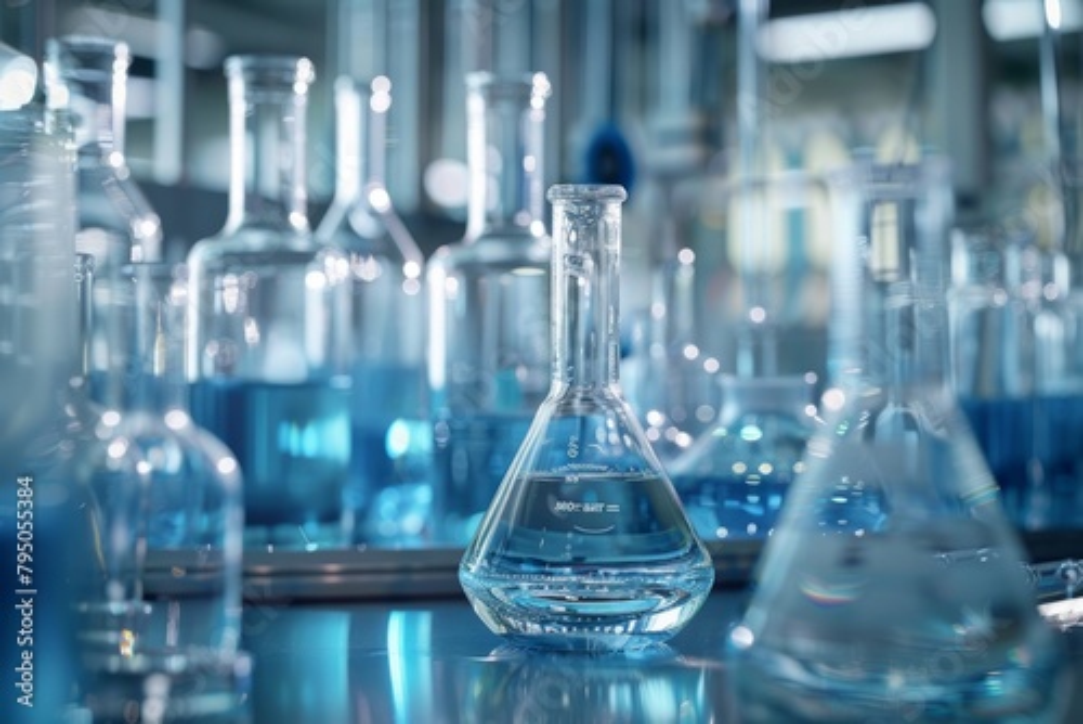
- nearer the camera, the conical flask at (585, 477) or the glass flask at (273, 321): the conical flask
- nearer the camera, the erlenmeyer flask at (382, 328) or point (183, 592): point (183, 592)
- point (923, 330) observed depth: 81.5 centimeters
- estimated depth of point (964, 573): 77.5 centimeters
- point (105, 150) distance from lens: 105.0 centimeters
